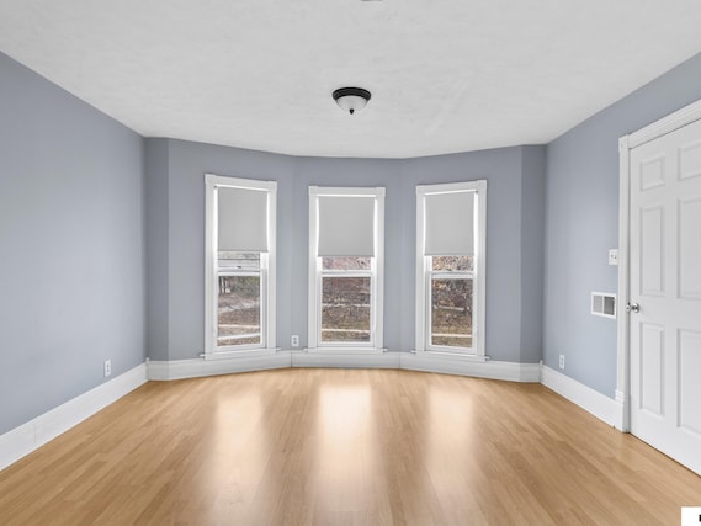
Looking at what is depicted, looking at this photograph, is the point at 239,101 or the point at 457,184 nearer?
the point at 239,101

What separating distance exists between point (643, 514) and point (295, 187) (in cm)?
475

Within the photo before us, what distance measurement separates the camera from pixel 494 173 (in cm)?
539

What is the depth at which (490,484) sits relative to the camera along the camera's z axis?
9.00 ft

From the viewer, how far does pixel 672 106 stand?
317 cm

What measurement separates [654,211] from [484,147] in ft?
7.50

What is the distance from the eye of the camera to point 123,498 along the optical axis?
2619 mm

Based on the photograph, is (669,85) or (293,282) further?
(293,282)

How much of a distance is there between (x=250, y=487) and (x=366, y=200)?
3.96m

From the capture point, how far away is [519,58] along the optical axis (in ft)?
10.0

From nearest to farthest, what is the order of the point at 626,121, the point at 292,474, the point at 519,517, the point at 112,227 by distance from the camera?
the point at 519,517 → the point at 292,474 → the point at 626,121 → the point at 112,227

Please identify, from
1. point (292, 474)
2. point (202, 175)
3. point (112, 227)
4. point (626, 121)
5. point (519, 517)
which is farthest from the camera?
point (202, 175)

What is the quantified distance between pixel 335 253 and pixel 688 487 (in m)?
4.12

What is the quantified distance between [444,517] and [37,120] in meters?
3.86

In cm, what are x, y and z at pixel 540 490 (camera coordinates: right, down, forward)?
(112, 135, 267)

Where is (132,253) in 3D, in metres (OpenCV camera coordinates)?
(-2.33, -0.11, 4.92)

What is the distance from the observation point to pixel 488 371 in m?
5.39

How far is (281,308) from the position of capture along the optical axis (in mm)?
5777

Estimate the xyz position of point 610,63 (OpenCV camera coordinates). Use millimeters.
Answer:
(1796, -1378, 3108)

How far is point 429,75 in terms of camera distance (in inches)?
132

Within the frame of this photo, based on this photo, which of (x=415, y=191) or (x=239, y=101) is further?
(x=415, y=191)

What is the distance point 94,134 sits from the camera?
4190 mm

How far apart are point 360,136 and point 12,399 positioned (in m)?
3.77
